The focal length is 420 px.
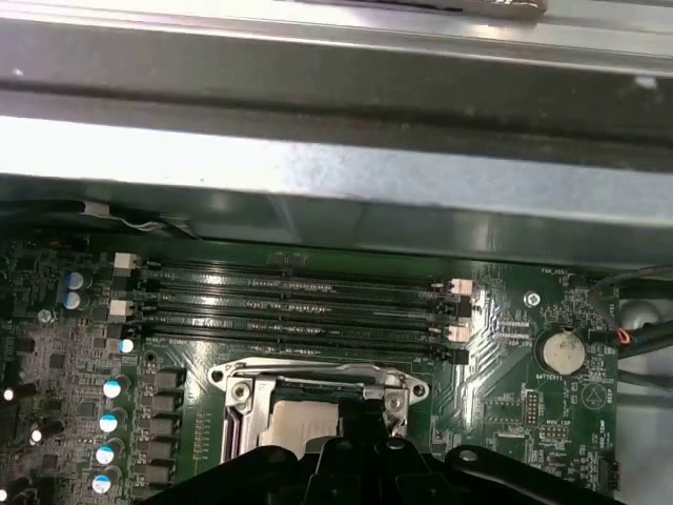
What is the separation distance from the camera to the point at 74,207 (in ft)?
0.481

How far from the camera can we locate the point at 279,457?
0.108 m

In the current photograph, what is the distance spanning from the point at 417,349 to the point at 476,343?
0.094ft

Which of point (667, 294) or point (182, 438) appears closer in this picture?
point (182, 438)

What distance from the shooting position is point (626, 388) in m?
0.212

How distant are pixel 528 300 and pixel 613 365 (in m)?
0.053

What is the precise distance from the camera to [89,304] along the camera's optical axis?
7.62 inches

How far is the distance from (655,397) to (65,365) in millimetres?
291

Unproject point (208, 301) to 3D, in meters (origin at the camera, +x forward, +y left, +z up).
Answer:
(0.194, 0.058, -0.021)

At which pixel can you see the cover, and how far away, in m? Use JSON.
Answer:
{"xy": [245, 418], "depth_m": 0.186}

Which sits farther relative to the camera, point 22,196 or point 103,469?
point 103,469

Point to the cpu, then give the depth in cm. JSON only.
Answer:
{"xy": [300, 426], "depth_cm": 18.5}

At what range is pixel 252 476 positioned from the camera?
9.9 centimetres

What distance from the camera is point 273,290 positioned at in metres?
0.195

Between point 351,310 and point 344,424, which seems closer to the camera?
point 344,424

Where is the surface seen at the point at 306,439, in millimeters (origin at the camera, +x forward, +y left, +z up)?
(184, 12, -81)

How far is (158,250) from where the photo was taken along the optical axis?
0.194 meters

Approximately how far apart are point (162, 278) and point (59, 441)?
8.7cm

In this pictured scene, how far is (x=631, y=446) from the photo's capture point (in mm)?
209
